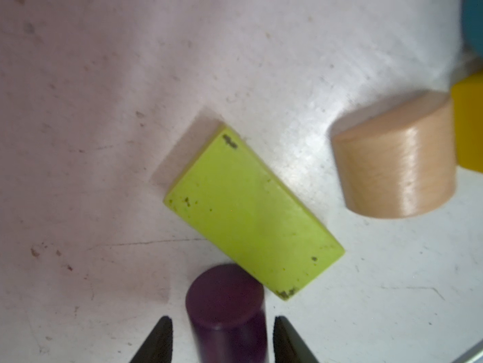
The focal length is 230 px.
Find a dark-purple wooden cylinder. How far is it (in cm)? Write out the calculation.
Location: (224, 295)
Endpoints: (195, 341), (266, 335)
Span in pixels = √((266 - 195)² + (341 - 335)²) = 71 px
Real span ≈ 2.5 cm
Depth = focal length × real span / span in pixels = 230 × 2.5 / 71 = 8.1 cm
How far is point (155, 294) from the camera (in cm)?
10.3
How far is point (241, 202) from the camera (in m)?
0.072
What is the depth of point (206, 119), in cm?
7.6
